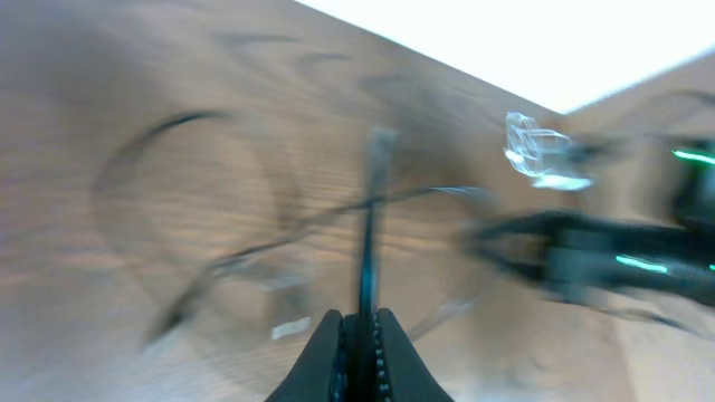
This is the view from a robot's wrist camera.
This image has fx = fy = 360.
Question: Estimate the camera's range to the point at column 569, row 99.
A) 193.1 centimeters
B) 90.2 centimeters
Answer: B

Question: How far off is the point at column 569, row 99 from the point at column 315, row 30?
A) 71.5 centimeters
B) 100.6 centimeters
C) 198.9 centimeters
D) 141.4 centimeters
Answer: A

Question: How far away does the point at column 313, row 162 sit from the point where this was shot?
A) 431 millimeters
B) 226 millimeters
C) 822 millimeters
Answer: A

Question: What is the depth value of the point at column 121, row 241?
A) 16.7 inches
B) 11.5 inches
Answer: B

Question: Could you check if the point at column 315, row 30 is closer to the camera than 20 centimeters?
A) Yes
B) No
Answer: B

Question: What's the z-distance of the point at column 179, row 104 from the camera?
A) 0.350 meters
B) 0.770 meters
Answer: A

